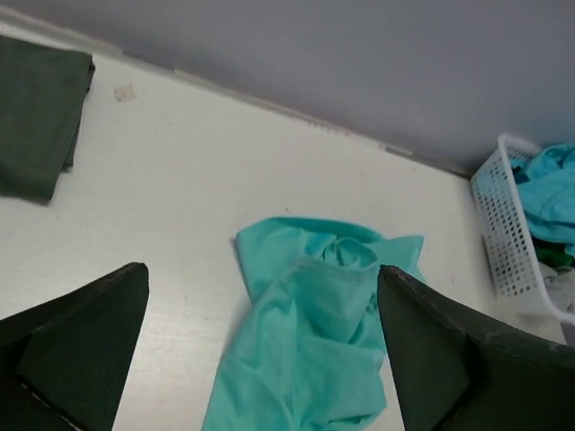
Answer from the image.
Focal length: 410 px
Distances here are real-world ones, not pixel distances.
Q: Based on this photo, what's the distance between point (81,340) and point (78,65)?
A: Roughly 463 mm
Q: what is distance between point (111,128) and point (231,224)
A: Roughly 190 mm
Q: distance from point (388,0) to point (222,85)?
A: Roughly 264 mm
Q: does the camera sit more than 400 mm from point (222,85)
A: Yes
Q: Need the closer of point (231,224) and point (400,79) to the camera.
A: Point (231,224)
